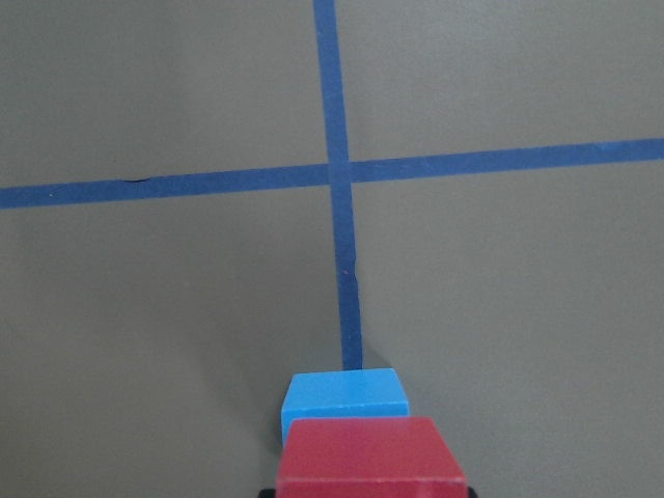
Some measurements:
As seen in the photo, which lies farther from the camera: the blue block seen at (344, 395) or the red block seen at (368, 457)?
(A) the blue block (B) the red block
A

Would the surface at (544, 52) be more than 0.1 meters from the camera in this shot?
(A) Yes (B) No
A

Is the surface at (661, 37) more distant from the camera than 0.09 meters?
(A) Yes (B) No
A

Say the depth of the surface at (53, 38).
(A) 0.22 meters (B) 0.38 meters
A

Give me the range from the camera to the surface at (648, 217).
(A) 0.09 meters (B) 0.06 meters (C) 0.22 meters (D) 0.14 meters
C

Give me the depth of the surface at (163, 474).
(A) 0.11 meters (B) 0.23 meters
B

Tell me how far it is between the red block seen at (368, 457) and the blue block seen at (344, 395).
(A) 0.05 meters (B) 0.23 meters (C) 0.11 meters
A

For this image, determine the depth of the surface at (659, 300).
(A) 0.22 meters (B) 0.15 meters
A

